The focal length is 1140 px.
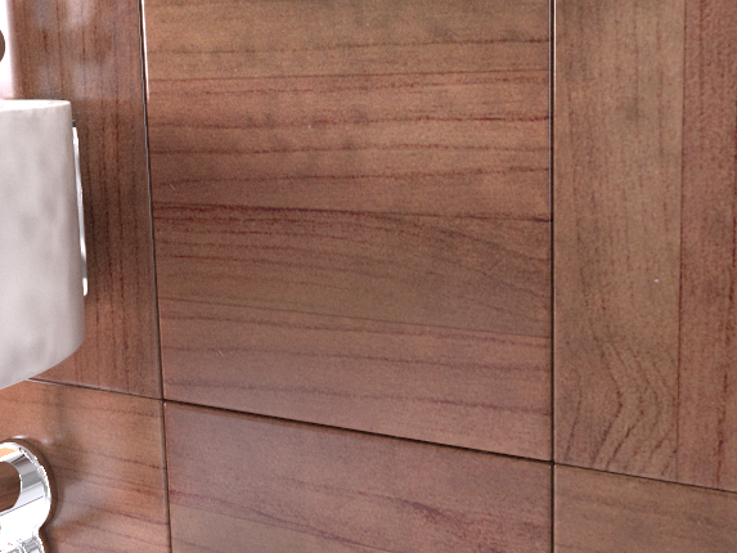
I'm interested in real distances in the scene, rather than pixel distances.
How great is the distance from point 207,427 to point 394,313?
191 mm

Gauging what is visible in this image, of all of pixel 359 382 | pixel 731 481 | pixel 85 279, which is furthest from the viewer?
pixel 85 279

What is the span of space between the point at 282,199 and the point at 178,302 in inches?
5.0

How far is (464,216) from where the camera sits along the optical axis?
72 centimetres

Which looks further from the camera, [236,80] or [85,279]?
[85,279]

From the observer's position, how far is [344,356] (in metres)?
0.79

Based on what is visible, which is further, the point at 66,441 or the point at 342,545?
the point at 66,441

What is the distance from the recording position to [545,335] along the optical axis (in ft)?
2.33

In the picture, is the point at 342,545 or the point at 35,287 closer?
the point at 35,287

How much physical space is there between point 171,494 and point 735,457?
17.1 inches

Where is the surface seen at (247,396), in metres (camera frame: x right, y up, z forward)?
(-0.09, -0.09, 0.84)

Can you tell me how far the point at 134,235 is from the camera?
0.86 metres

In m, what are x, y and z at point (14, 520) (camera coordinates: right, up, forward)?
(-0.30, -0.21, 0.97)

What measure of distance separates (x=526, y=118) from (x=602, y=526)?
0.26m

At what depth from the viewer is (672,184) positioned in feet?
2.15

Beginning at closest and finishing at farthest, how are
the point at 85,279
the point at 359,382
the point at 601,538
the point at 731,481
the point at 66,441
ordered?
the point at 731,481 < the point at 601,538 < the point at 359,382 < the point at 85,279 < the point at 66,441

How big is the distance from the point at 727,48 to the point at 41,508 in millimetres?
654

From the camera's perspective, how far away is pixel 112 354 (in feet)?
2.94

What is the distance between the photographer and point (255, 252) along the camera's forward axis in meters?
0.81

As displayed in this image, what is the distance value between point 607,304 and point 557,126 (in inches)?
4.3

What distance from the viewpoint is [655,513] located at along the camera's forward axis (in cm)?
69

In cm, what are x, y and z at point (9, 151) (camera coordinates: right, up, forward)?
(-21, 7, 67)

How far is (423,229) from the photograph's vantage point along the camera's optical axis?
740 mm
